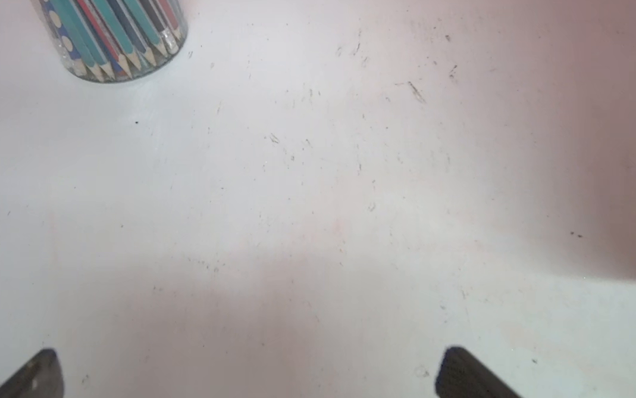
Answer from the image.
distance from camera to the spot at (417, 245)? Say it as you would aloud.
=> nineteen centimetres
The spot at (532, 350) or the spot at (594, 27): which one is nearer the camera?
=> the spot at (532, 350)
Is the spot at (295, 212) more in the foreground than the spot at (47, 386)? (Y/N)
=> N
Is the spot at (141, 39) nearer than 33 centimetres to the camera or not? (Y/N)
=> Y
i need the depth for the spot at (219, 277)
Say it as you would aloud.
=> seventeen centimetres
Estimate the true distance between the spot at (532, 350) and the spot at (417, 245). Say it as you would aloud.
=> five centimetres
